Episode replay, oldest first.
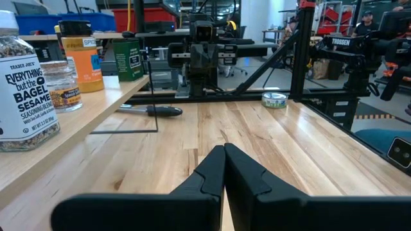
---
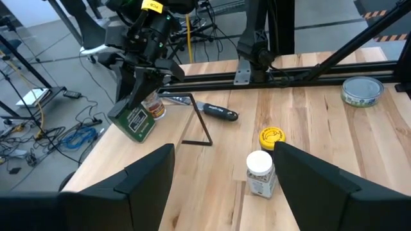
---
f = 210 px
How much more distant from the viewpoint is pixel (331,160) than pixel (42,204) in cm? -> 41.4 cm.
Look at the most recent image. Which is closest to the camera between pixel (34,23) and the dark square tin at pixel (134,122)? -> The dark square tin at pixel (134,122).
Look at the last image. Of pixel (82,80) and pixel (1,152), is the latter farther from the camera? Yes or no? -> No.
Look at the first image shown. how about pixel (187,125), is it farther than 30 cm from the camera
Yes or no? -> Yes.
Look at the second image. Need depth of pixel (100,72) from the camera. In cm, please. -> 292.8 cm.
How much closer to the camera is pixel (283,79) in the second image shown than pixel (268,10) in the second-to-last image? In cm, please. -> 432.5 cm.
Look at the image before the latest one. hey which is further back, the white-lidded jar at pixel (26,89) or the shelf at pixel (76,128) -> The shelf.
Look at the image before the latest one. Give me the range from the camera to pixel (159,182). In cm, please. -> 35.6 cm.
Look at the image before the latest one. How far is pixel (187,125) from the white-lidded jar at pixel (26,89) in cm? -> 41.0 cm.
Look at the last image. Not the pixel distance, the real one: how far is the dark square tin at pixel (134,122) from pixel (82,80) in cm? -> 302.1 cm.
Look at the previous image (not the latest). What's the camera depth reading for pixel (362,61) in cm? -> 72.4 cm.
